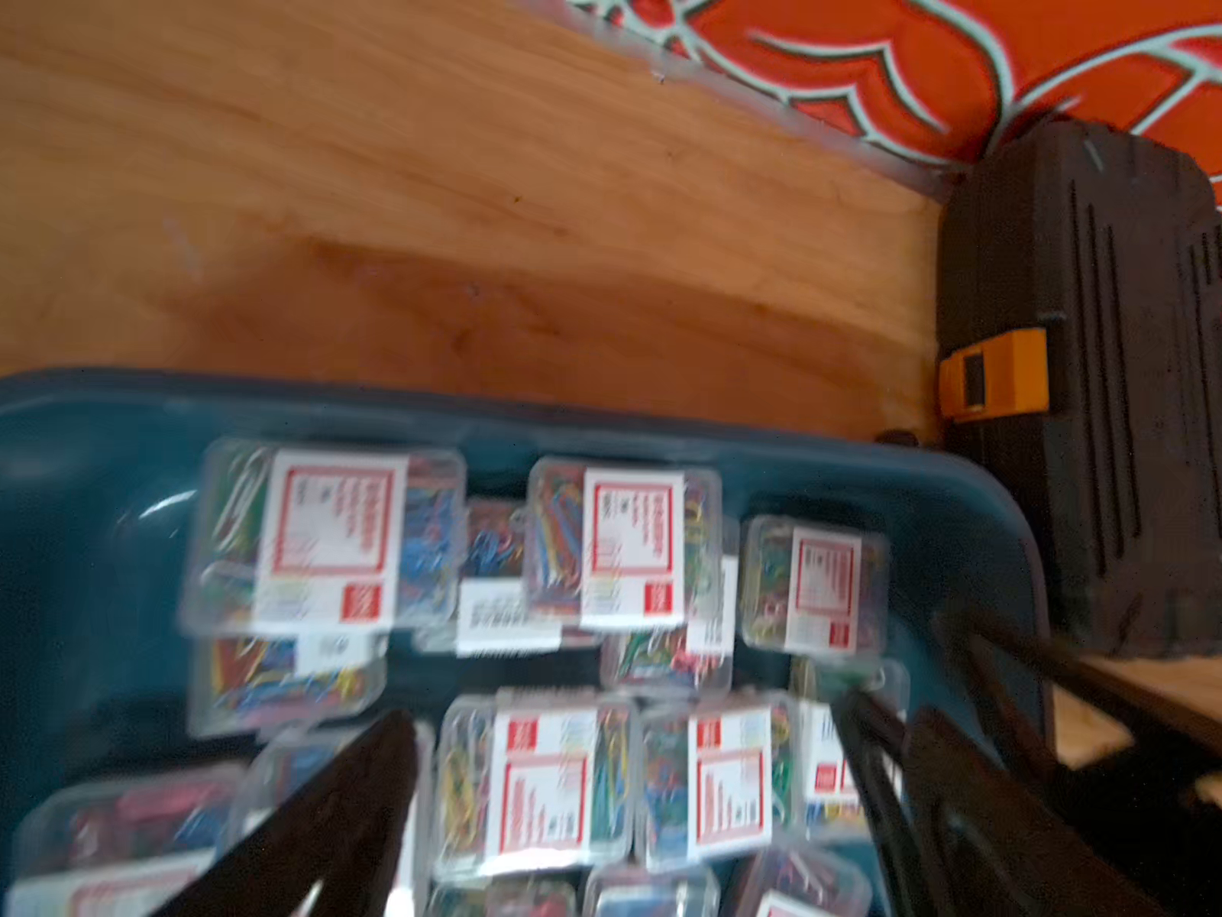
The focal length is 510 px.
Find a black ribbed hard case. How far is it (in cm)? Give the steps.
Pixel: (1107, 399)
Endpoints: (1059, 119), (1117, 659)
Size in pixels = sqrt((1117 - 1059)**2 + (659 - 119)**2) = 543 px
Actual size ~ 24.4 cm
Distance from the camera = focal length * actual size / size in pixels = 510 * 24.4 / 543 = 22.9 cm
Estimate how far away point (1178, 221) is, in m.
0.264
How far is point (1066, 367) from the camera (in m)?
0.237
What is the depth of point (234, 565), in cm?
14.5
